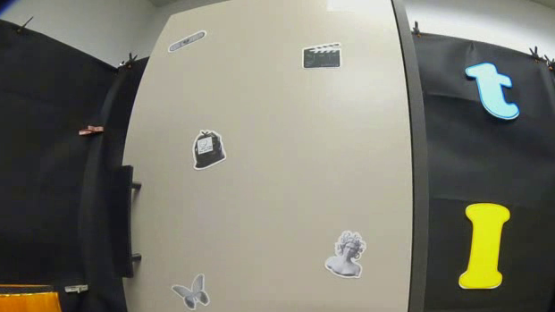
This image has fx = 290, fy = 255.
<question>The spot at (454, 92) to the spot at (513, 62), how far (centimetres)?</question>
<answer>Looks like 40.0 centimetres.</answer>
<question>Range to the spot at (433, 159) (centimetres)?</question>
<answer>Close to 77.4 centimetres.</answer>
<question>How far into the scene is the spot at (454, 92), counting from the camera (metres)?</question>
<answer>Depth: 0.828 metres.</answer>
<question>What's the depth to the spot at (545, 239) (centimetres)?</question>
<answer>It's roughly 58.6 centimetres from the lens.</answer>
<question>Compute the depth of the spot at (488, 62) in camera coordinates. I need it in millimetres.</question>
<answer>It's roughly 847 millimetres from the lens.</answer>
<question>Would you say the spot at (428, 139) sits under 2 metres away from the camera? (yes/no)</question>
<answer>yes</answer>
